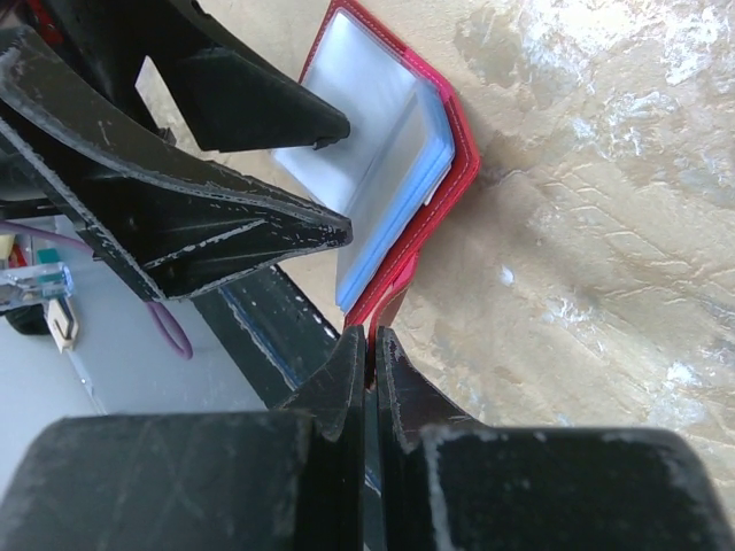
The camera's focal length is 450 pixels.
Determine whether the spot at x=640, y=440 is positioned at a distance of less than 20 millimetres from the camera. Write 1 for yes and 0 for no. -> 0
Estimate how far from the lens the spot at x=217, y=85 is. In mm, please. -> Maybe 197 millimetres.
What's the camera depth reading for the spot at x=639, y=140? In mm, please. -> It's 159 millimetres away.
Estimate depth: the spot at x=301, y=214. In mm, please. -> Depth: 170 millimetres.
